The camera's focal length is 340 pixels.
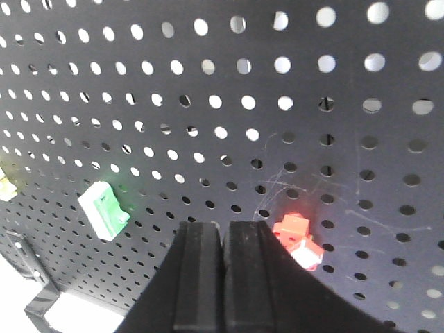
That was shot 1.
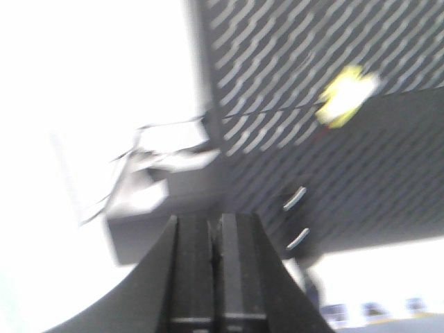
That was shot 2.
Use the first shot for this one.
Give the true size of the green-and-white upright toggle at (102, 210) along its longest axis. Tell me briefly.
A ruler laid along the green-and-white upright toggle at (102, 210) would read about 1.5 inches.
